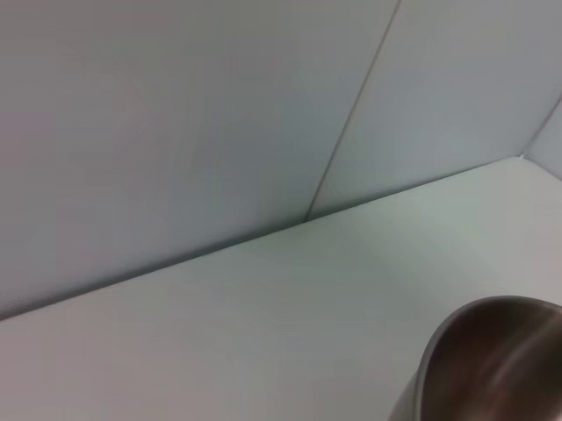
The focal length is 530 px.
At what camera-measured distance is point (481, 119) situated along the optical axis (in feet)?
2.110

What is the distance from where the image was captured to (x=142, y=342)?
0.368 m

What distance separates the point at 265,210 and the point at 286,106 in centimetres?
10.9

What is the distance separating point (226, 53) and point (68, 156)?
111 millimetres

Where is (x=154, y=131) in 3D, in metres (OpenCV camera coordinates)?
(-0.075, -0.051, 0.331)

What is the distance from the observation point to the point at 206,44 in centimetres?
31.4

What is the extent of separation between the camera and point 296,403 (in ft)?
1.180

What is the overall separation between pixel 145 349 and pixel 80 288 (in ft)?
0.229

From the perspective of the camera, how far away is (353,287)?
466 mm

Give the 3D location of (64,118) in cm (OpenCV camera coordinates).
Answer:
(-11.2, -5.0, 28.7)

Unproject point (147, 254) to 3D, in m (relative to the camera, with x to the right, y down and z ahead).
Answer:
(-0.097, 0.032, 0.407)

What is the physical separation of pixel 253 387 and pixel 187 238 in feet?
0.425

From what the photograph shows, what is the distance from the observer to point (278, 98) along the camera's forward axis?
1.263 feet

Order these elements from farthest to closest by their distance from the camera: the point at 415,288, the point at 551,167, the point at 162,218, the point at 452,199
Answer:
1. the point at 551,167
2. the point at 452,199
3. the point at 415,288
4. the point at 162,218

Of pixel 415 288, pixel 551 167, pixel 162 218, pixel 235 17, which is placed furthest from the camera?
pixel 551 167

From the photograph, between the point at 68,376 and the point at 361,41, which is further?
the point at 361,41

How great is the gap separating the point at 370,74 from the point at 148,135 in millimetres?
200

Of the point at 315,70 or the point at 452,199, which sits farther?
the point at 452,199

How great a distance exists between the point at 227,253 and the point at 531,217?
15.83 inches

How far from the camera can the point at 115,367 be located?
34.8cm

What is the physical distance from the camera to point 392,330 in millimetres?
437

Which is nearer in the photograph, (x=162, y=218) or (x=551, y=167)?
(x=162, y=218)

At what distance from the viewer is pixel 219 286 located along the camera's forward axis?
42.5 cm
